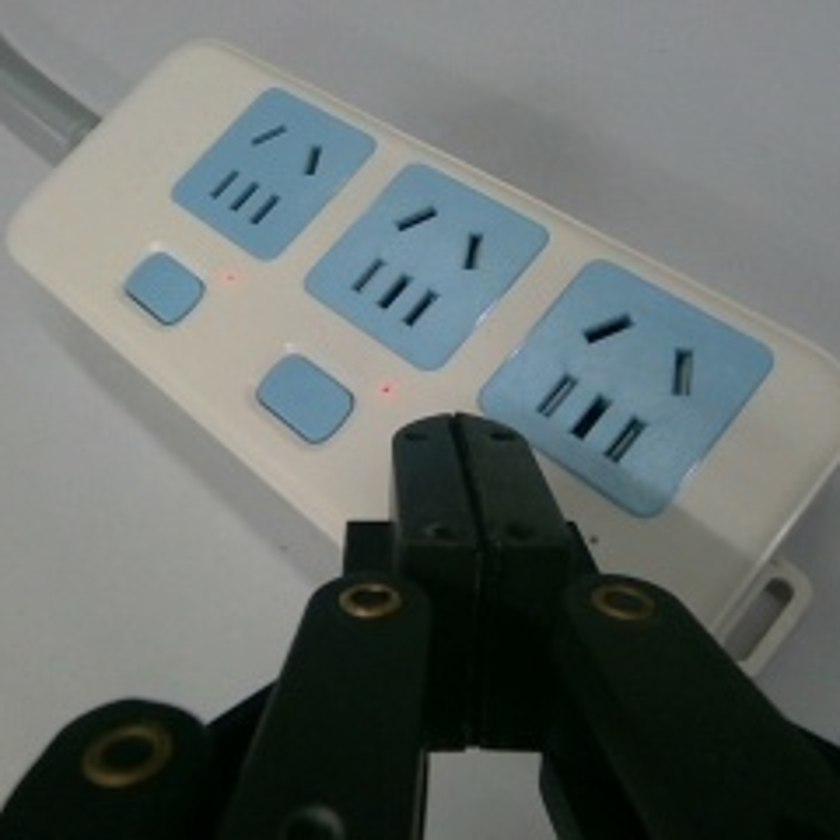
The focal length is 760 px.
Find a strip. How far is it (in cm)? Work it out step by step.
Location: (334, 316)
Endpoints: (327, 534), (506, 186)
Size in pixels = √((506 − 327)² + (534 − 186)²) = 391 px
Real size ≈ 7.1 cm
Depth = focal length × real size / size in pixels = 760 × 7.1 / 391 = 13.8 cm
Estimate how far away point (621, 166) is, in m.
0.169
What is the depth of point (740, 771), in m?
0.049
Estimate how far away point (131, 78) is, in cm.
22.4
